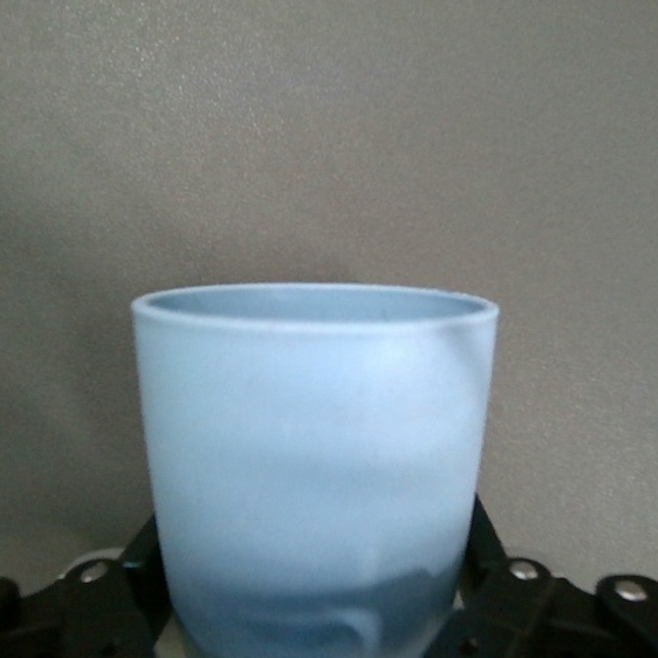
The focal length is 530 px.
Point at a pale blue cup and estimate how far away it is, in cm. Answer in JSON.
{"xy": [314, 411], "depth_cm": 8.9}
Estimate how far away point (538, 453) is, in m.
0.175
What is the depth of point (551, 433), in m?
0.176
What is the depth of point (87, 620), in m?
0.090
